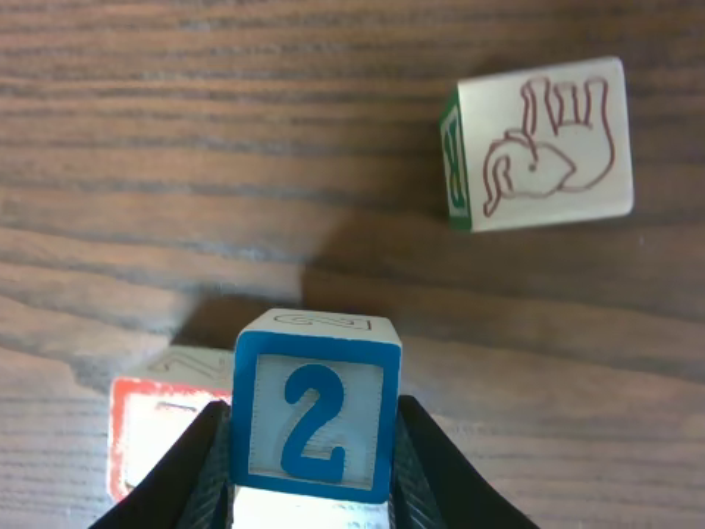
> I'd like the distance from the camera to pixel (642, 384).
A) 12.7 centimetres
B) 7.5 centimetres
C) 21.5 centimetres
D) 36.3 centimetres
A
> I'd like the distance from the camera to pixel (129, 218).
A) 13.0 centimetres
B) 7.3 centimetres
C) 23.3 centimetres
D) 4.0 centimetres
A
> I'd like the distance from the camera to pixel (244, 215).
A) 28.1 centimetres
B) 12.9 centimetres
B
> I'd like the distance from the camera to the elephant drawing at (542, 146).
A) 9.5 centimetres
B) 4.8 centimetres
A
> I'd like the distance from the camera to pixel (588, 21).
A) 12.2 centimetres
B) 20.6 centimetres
A
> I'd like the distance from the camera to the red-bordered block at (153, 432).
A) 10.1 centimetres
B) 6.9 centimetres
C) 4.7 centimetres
A
